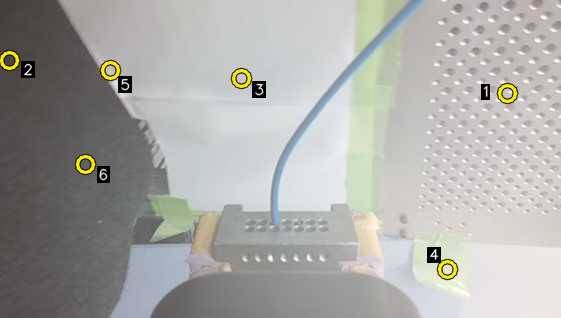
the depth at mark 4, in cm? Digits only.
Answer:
56.2
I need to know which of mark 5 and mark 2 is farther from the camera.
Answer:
mark 5
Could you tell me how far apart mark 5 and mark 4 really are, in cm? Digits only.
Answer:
51.2
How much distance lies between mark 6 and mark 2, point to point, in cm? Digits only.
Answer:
12.2
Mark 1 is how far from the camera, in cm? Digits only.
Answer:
37.9
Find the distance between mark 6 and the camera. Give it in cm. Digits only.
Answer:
43.5
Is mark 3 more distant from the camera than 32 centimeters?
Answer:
Yes.
